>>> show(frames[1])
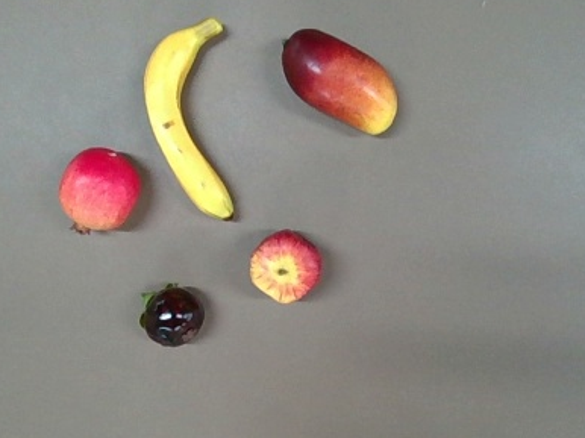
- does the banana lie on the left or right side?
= left
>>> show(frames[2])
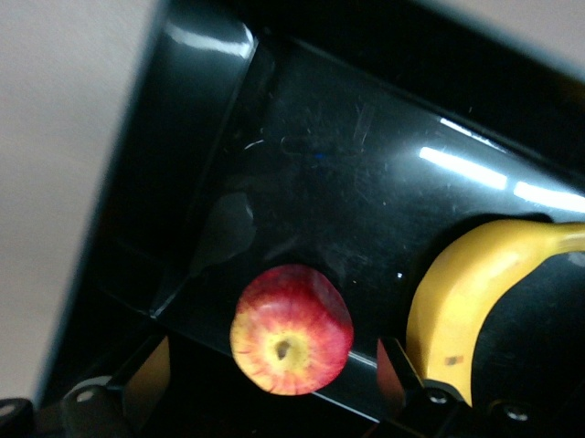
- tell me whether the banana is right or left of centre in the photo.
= right
